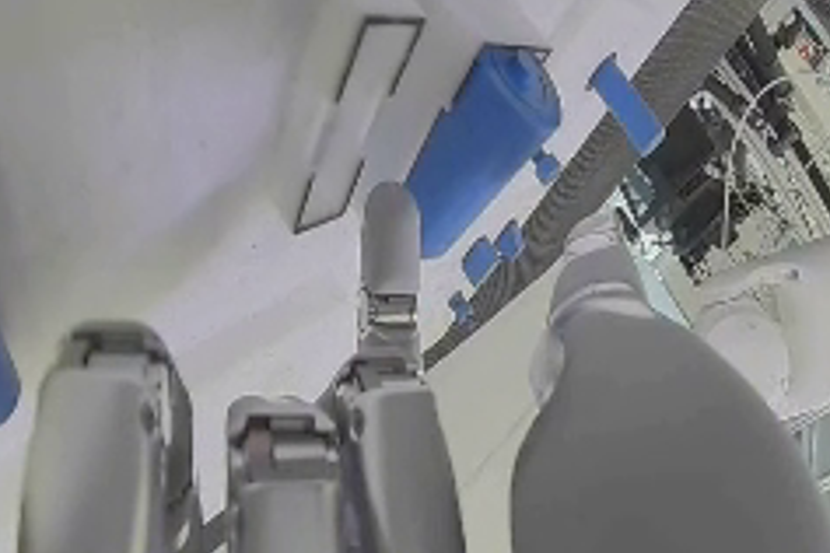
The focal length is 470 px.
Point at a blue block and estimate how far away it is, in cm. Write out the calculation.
Pixel: (481, 148)
Edge pixels: (434, 124), (514, 175)
Apparent span = sqrt((514 - 434)^2 + (175 - 124)^2) = 95 px
True span ≈ 2.5 cm
Depth = focal length * true span / apparent span = 470 * 2.5 / 95 = 12.4 cm
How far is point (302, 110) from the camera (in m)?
0.102
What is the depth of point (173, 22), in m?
0.066
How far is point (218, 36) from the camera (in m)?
0.076
